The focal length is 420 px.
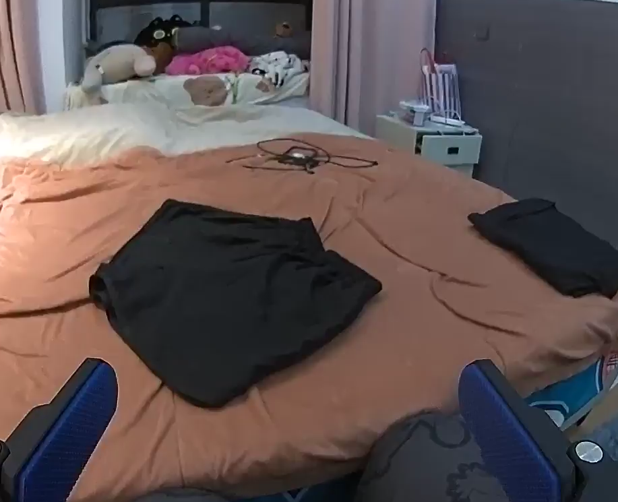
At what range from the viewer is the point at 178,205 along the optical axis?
73.6cm

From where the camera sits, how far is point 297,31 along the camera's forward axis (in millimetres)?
1925

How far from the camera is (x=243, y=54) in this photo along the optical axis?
180.3 cm

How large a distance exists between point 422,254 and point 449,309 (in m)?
0.145

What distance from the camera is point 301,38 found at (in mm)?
1903

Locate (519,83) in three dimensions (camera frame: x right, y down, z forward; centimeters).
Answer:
(93.2, -71.8, 153.6)

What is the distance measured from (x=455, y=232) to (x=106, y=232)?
633 millimetres

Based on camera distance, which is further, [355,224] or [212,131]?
[212,131]

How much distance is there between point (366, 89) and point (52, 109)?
1.452 meters

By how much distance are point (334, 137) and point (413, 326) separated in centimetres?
80.8

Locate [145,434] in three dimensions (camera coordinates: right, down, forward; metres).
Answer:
(-0.145, 0.167, 0.326)

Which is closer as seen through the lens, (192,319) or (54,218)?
(192,319)

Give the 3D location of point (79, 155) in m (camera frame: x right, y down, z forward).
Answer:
(-0.637, -0.264, 1.006)

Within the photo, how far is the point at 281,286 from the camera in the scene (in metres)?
0.508

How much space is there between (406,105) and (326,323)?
5.107 feet

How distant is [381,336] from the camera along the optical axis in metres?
0.476

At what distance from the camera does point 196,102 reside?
5.064 ft

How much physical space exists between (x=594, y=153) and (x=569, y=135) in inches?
5.23

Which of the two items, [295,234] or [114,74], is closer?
[295,234]

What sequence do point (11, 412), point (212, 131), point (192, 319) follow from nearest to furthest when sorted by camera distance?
point (11, 412), point (192, 319), point (212, 131)

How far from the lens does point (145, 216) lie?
29.18 inches

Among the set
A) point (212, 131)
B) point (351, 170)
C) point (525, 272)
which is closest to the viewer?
point (525, 272)

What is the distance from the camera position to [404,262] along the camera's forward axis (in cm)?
63.2
